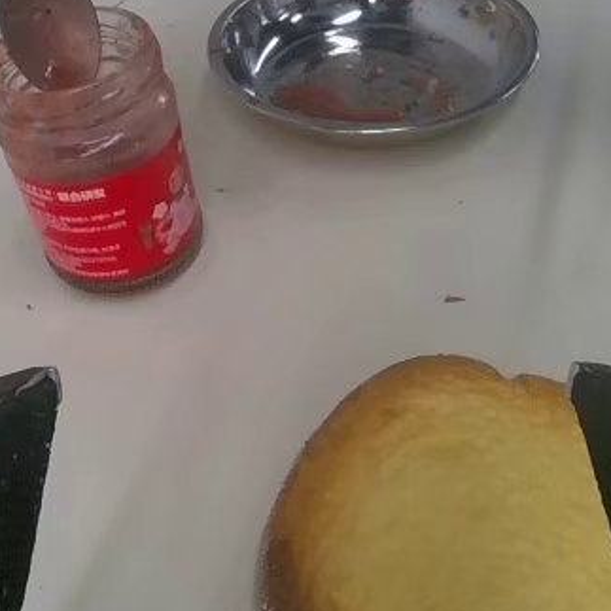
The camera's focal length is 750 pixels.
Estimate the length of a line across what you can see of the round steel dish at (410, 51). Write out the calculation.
Real size ≈ 13.8 cm
Endpoints: (207, 51), (538, 51)
Apparent size = 538 − 207 = 331 px
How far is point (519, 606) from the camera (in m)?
0.159
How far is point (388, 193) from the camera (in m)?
0.283
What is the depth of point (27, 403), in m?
0.089
